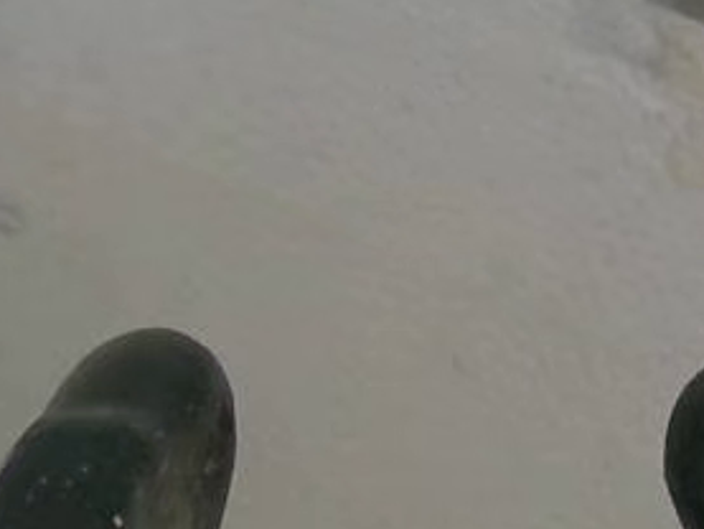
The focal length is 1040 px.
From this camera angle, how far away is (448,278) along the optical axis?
0.360 m

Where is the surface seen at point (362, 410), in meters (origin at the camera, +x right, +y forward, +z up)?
(0.004, 0.385, -0.054)

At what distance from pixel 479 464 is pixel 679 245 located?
11.0cm

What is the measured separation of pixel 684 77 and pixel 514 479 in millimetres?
157

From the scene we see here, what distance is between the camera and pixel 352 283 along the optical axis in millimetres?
369

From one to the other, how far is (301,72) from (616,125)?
0.345 feet

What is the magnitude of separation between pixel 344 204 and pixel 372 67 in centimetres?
4.9

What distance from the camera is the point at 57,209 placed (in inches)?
15.20

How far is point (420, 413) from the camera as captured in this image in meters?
0.379

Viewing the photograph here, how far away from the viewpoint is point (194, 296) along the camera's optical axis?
38.5 centimetres

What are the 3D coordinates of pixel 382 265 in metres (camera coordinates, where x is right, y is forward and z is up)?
(0.011, 0.364, 0.000)

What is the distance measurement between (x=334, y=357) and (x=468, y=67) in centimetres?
11.6

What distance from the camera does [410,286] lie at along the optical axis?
36.4 cm

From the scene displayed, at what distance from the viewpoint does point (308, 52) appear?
34.5 cm

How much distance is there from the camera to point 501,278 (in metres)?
0.356

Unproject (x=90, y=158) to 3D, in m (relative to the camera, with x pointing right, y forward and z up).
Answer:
(-0.094, 0.376, 0.038)

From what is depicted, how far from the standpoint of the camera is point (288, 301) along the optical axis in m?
0.377
